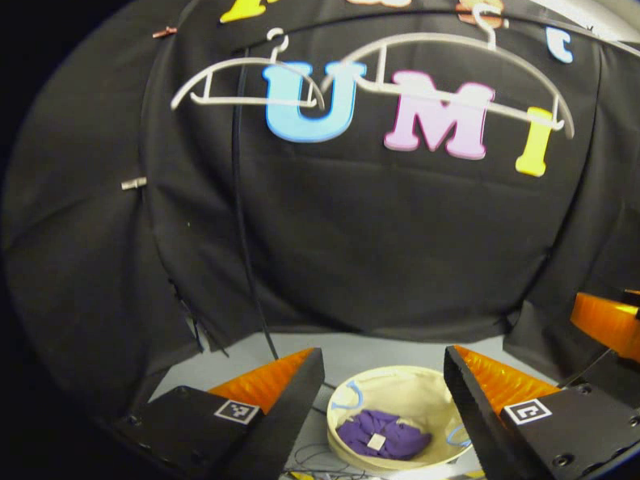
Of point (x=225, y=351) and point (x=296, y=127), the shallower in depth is point (x=296, y=127).
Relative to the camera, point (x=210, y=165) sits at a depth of 79.6 cm.
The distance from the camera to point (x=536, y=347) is 75.8 cm.
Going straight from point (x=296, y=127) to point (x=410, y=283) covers 71.1 cm.
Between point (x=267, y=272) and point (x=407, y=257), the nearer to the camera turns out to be point (x=407, y=257).
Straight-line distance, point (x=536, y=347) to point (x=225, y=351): 143.4 cm.
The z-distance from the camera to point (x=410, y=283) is 88.4 cm.
